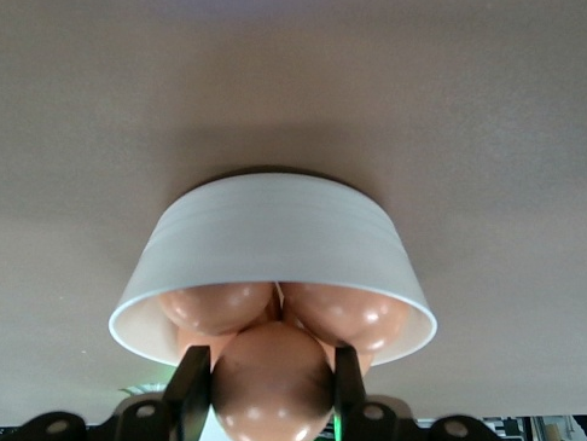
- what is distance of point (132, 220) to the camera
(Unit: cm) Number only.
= 18.6
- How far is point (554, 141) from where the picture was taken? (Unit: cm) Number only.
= 14.5
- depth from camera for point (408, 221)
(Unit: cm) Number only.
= 18.8
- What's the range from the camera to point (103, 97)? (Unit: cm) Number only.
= 12.8
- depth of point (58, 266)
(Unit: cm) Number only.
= 22.3
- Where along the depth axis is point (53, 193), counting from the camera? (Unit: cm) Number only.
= 17.0
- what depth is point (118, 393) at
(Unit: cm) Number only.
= 48.1
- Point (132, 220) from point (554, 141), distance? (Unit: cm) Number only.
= 15.5
